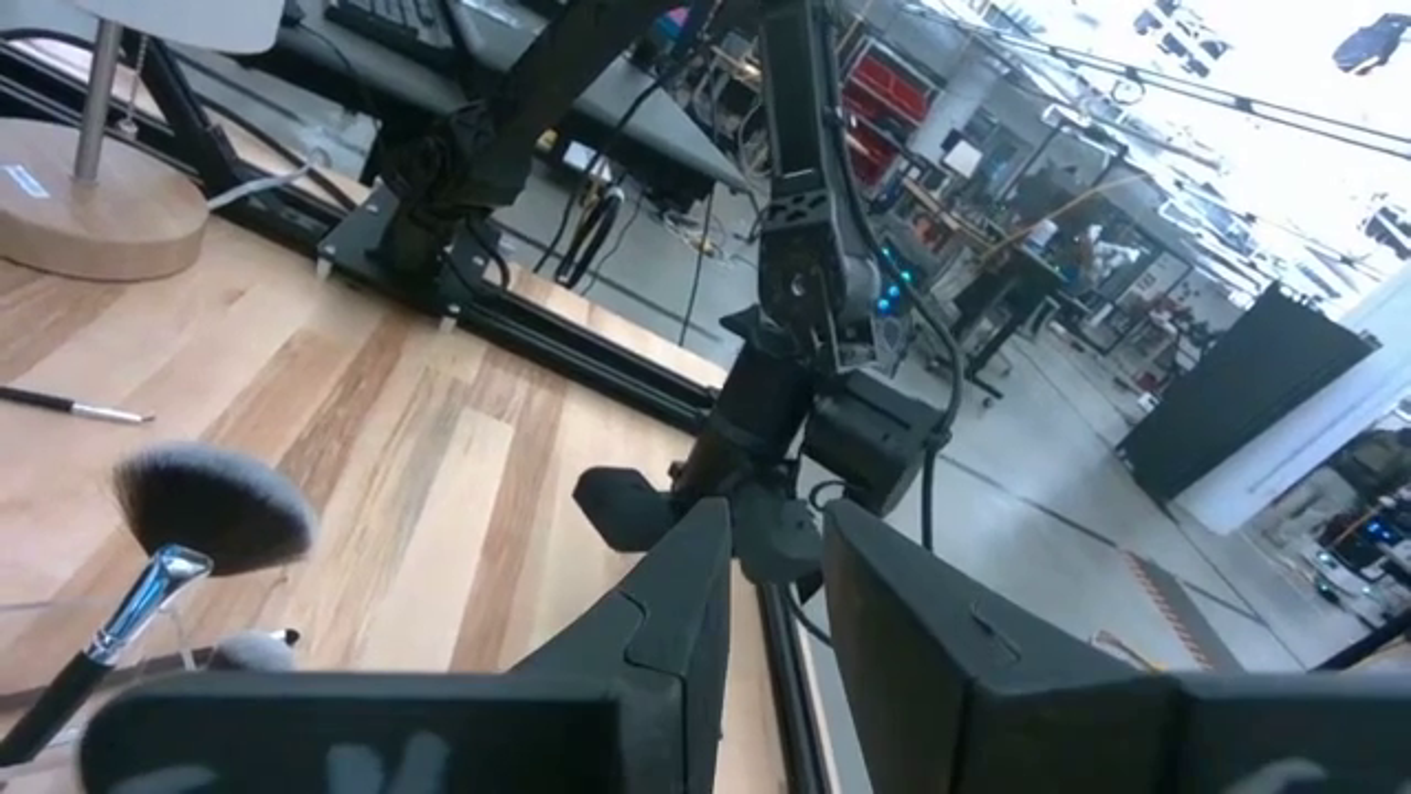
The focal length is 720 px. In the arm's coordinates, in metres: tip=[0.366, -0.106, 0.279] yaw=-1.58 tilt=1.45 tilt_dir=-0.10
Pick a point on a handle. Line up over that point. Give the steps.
Handle: pixel (47, 717)
Where the gripper would land: below the image
Offset right in the image ≈ -0.111 m
Offset up in the image ≈ 0.070 m
Image right, in the arm's axes = (cos(yaw), sin(yaw)) = (cos(-1.58), sin(-1.58)) = (-0.009, -1.000)
Image up, in the arm's axes = (-sin(yaw), cos(yaw)) = (1.000, -0.009)
Move = offset right × image right + offset up × image up = -0.111 × (-0.009, -1.000) + 0.070 × (1.000, -0.009) = (0.071, 0.110) m
Goal = tip + move = (0.366, -0.106) + (0.071, 0.110) = (0.437, 0.004) m
Length of the move = √(0.071² + 0.110²) = 0.131 m
Lined up before moving (within 0.02 m)? 0.131 ≥ 0.02, so no
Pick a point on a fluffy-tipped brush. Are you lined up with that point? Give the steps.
Fluffy-tipped brush: pixel (208, 499)
Where the gripper would land: below the image
Offset right in the image ≈ -0.106 m
Offset up in the image ≈ 0.113 m
Image right, in the arm's axes = (cos(yaw), sin(yaw)) = (cos(-1.58), sin(-1.58)) = (-0.009, -1.000)
Image up, in the arm's axes = (-sin(yaw), cos(yaw)) = (1.000, -0.009)
Move = offset right × image right + offset up × image up = -0.106 × (-0.009, -1.000) + 0.113 × (1.000, -0.009) = (0.114, 0.105) m
Goal = tip + move = (0.366, -0.106) + (0.114, 0.105) = (0.480, -0.001) m
Length of the move = √(0.114² + 0.105²) = 0.155 m
Lined up (within 0.02 m)? 0.155 ≥ 0.02, so no
